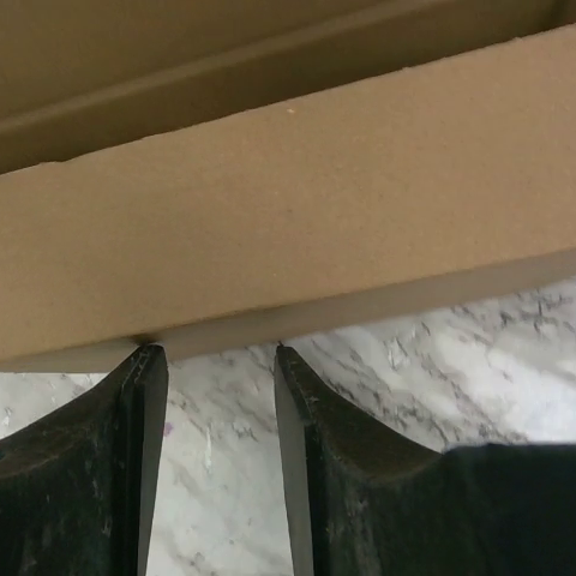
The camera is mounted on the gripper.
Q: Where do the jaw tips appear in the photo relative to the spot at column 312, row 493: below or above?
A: above
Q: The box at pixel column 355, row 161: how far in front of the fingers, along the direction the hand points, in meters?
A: about 0.017 m
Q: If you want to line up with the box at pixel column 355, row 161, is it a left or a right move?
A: right
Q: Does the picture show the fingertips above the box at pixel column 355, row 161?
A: no
